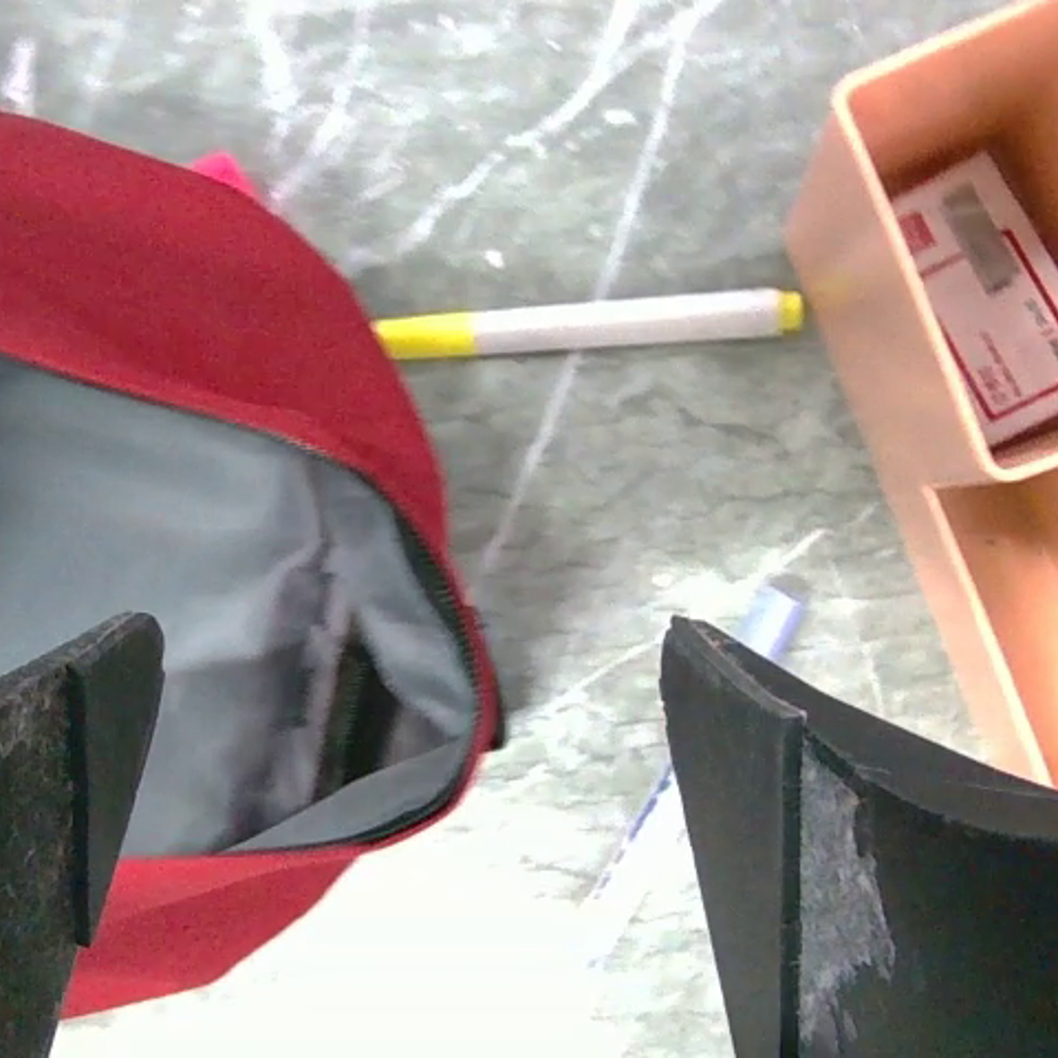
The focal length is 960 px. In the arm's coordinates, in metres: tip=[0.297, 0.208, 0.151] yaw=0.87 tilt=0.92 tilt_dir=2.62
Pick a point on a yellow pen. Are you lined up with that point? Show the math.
Yellow pen: pixel (730, 314)
Where the gripper would land if lowered straight down: (536, 601)
Gap right in the picture ≈ 0.055 m
Gap up in the picture ≈ 0.082 m
Picture right, in the arm's axes = (cos(yaw), sin(yaw)) = (cos(0.87), sin(0.87)) = (0.645, 0.764)
Picture up, in the arm's axes = (-sin(yaw), cos(yaw)) = (-0.764, 0.645)
Move = gap right × picture right + gap up × picture up = 0.055 × (0.645, 0.764) + 0.082 × (-0.764, 0.645) = (-0.027, 0.095) m
Goal = tip + move = (0.297, 0.208) + (-0.027, 0.095) = (0.270, 0.303) m
Distance to move = √((-0.027)² + 0.095²) = 0.099 m
Lined up (within 0.02 m)? 0.099 ≥ 0.02, so no
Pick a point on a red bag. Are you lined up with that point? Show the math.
Red bag: pixel (62, 252)
Where the gripper would land if lowered straight down: (536, 601)
Gap right in the picture ≈ -0.101 m
Gap up in the picture ≈ 0.085 m
Picture right, in the arm's axes = (cos(yaw), sin(yaw)) = (cos(0.87), sin(0.87)) = (0.645, 0.764)
Picture up, in the arm's axes = (-sin(yaw), cos(yaw)) = (-0.764, 0.645)
Move = gap right × picture right + gap up × picture up = -0.101 × (0.645, 0.764) + 0.085 × (-0.764, 0.645) = (-0.130, -0.022) m
Goal = tip + move = (0.297, 0.208) + (-0.130, -0.022) = (0.167, 0.186) m
Distance to move = √((-0.130)² + (-0.022)²) = 0.132 m
Lined up (within 0.02 m)? 0.132 ≥ 0.02, so no
